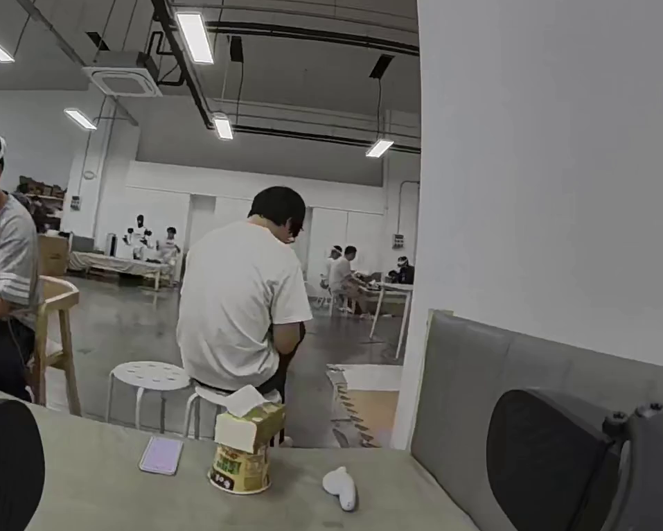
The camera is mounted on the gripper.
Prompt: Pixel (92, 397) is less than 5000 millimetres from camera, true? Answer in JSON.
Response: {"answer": true}

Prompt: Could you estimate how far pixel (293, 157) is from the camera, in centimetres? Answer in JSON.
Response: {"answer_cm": 882.5}

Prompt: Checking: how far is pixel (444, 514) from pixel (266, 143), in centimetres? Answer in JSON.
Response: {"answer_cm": 881.5}

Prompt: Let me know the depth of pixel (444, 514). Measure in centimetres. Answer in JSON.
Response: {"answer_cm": 68.7}

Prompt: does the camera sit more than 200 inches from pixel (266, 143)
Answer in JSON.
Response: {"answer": true}

